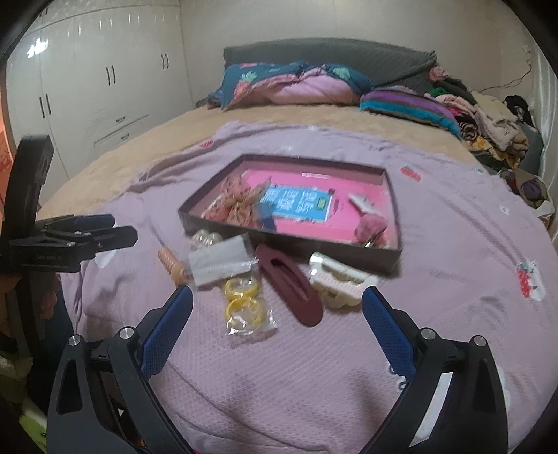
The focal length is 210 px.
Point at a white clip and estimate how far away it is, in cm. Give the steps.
Location: (340, 284)
Edge pixels: (329, 307), (346, 265)
Apparent size = sqrt((346 - 329)**2 + (307 - 265)**2) = 45 px
Actual size ~ 4.7 cm
Distance from the camera = focal length * actual size / apparent size = 210 * 4.7 / 45 = 21.9 cm
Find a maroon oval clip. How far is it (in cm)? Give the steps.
Location: (279, 268)
Edge pixels: (277, 292), (303, 273)
Apparent size = sqrt((303 - 277)**2 + (292 - 273)**2) = 32 px
Actual size ~ 3.4 cm
Distance from the camera = focal length * actual size / apparent size = 210 * 3.4 / 32 = 22.3 cm
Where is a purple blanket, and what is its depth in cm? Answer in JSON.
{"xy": [318, 388], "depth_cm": 14.6}
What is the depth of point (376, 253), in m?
0.22
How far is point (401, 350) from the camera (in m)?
0.07
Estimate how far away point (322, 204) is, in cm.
33.7
